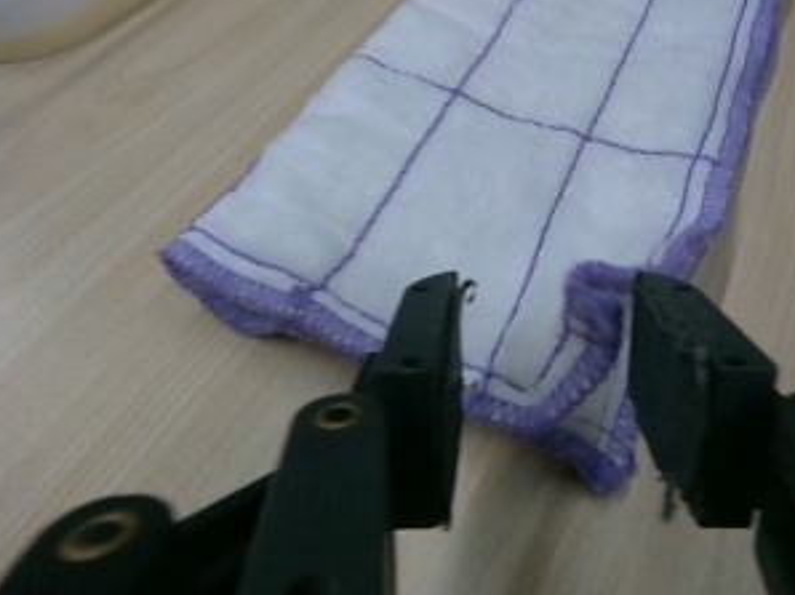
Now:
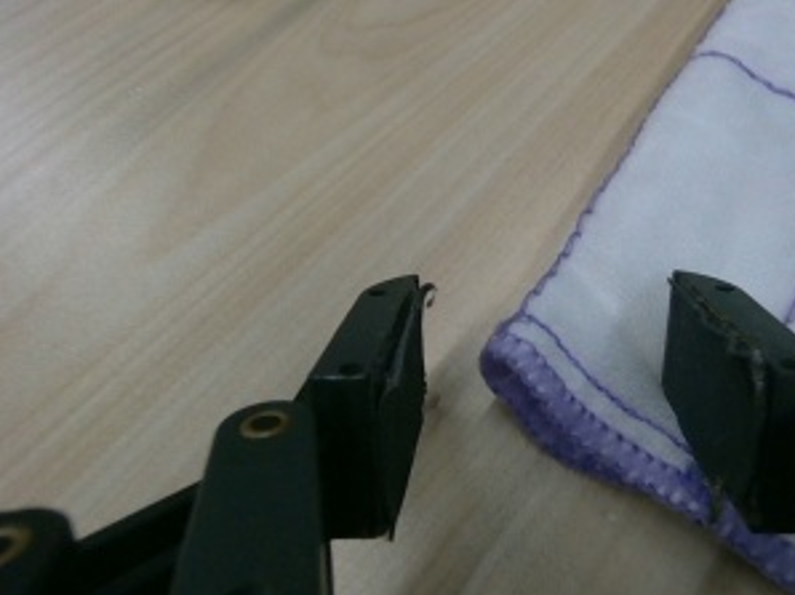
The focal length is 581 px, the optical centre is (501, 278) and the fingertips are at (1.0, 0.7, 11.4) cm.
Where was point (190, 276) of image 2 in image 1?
out of view
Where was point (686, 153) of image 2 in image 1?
[332, 114]
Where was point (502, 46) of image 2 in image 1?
[238, 80]
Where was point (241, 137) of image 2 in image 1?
[25, 167]
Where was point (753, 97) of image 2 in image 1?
[381, 78]
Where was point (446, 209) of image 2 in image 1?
[179, 193]
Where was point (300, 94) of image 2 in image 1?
[75, 132]
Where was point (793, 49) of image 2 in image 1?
[412, 46]
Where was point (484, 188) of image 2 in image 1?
[209, 175]
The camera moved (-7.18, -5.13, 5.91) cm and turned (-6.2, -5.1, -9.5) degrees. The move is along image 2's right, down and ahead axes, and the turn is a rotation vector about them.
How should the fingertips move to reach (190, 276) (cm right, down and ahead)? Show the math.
Match in image 1: out of view, so can't triangulate
Depth ≈ 13.1 cm
Right of the camera = (x − centre x) × depth / focal length = (190 − 501) × 13.1 / 581 = -7.0 cm
Down from the camera = (y − centre y) × depth / focal length = (276 − 278) × 13.1 / 581 = 0.0 cm
From the fingertips = (right, down, depth) − fingertips = (-7.0, 0.0, 13.1) − (1.0, 0.7, 11.4) = (-8.0, -0.7, 1.7) cm
Between the fingers? no
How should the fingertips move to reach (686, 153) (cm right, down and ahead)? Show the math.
Match in image 1: (332, 114)
Lens distortion: small
Corrected for the turn = (332, 114) rotated by (6.2, 5.1, 9.5) degrees = (416, 26)
Parallax in x = 416 − 686 = -270 px
Pixels from centre = 416 − 501 = -85 px
Depth = (focal length × move right − pixels from centre × move ahead) / parallax = (581 × (-7.18) − (-85) × 5.91) / (-270) = (-4171.58 − (-502.35)) / (-270) = -3669.23 / (-270) = 13.6 cm
Right of the camera = (x − centre x) × depth / focal length = (686 − 501) × 13.6 / 581 = 4.3 cm
Down from the camera = (y − centre y) × depth / focal length = (153 − 278) × 13.6 / 581 = -2.9 cm
From the fingertips = (right, down, depth) − fingertips = (4.3, -2.9, 13.6) − (1.0, 0.7, 11.4) = (3.3, -3.6, 2.2) cm
Between the fingers? no
